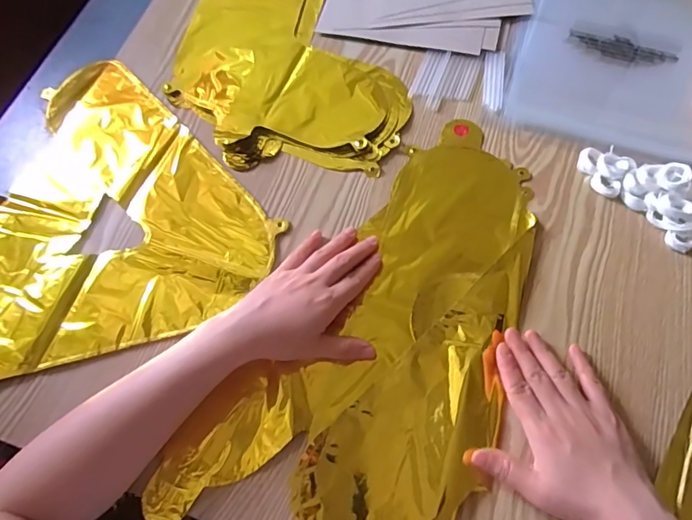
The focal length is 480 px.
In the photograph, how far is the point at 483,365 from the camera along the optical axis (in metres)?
0.404

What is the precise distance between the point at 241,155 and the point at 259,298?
18.2 cm

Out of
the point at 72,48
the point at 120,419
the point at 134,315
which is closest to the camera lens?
the point at 120,419

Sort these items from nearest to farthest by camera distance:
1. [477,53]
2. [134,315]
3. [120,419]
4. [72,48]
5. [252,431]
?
[120,419] → [252,431] → [134,315] → [477,53] → [72,48]

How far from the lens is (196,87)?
550 millimetres

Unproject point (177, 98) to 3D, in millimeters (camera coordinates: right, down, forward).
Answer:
(-190, -182, 558)

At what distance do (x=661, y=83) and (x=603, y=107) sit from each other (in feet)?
0.222

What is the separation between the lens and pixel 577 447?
13.58 inches

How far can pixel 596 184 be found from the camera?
1.528 ft

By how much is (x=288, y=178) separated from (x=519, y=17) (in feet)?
1.090

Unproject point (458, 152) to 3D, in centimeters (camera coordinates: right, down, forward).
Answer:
(11.6, -11.1, 49.6)

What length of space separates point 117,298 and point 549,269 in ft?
1.325

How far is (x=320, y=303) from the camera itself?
0.404 meters

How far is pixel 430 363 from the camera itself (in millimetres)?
410

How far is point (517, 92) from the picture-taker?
52.2 centimetres

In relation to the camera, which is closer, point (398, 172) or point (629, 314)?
point (629, 314)

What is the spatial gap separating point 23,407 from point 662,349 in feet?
1.808

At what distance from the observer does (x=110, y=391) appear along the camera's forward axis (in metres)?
0.373

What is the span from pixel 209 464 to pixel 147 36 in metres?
0.502

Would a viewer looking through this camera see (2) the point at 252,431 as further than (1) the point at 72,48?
No

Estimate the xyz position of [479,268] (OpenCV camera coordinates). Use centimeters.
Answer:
(12.2, 0.7, 43.7)

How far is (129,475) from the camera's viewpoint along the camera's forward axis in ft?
1.223

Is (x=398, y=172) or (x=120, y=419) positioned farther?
(x=398, y=172)
